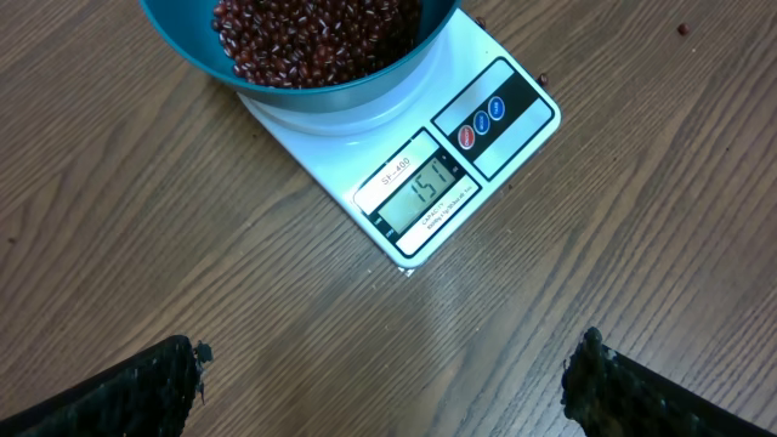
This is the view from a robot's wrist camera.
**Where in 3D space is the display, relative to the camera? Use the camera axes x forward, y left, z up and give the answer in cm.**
(25.4, -2.0, 1.9)

